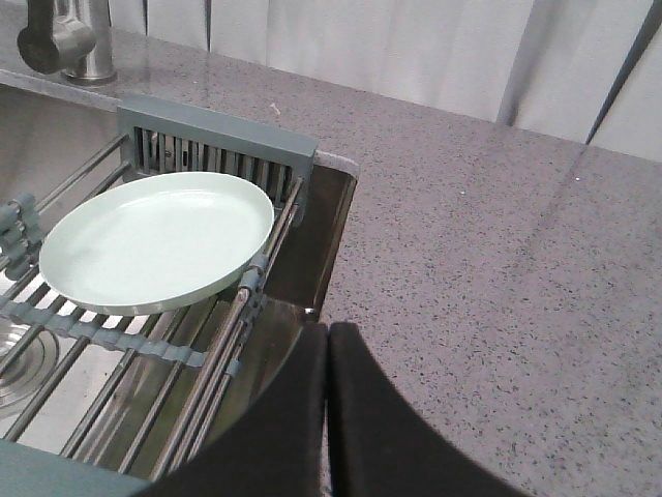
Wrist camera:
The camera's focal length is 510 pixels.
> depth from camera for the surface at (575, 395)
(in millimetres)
316mm
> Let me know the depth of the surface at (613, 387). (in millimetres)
326mm
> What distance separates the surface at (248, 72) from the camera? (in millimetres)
617mm
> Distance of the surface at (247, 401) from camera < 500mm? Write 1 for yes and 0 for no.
1
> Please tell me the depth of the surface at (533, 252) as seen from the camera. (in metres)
0.428m
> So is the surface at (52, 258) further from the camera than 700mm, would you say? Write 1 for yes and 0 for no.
0
